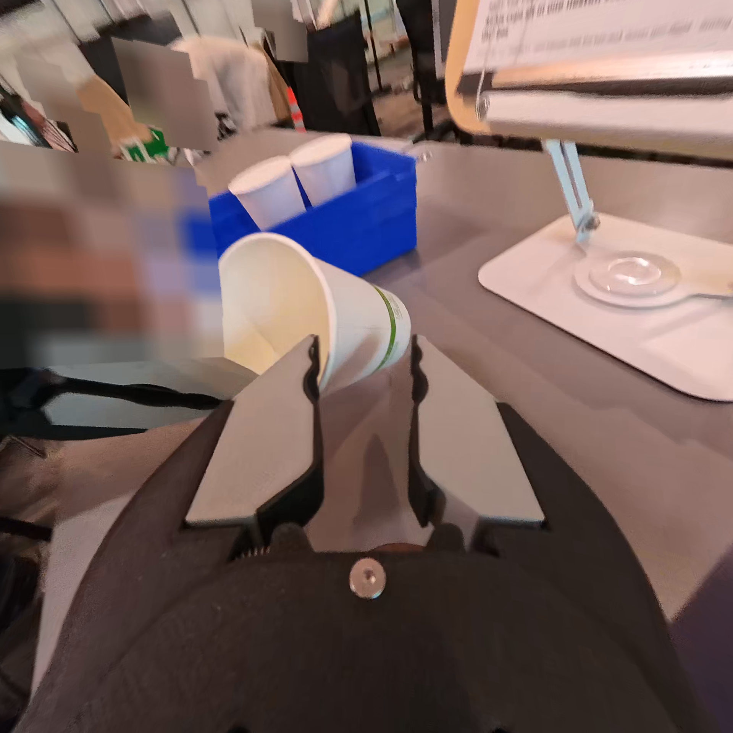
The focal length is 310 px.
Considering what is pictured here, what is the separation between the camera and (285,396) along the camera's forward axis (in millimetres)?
95

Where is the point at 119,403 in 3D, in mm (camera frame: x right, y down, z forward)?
(-120, 18, 149)

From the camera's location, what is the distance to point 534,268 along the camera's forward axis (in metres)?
0.315

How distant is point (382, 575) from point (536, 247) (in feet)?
1.234

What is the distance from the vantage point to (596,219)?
11.96 inches

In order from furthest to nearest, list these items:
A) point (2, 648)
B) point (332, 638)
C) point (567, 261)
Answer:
point (2, 648) > point (567, 261) > point (332, 638)

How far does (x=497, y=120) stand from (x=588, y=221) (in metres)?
0.163

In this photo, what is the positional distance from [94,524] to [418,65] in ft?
10.742

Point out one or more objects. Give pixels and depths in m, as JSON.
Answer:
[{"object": "white document stand", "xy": [594, 301], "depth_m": 0.268}, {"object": "grey worktop", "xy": [557, 409], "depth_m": 0.219}]

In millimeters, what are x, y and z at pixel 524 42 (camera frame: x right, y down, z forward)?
(102, -209, 199)

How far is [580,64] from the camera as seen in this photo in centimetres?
17.5

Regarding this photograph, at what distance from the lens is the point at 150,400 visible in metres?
0.154

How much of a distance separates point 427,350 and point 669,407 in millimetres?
195

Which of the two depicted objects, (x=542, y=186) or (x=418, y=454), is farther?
(x=542, y=186)

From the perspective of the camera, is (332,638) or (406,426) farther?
(406,426)

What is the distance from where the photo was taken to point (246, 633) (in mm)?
44

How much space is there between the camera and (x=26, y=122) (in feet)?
7.903

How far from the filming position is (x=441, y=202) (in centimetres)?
47.1
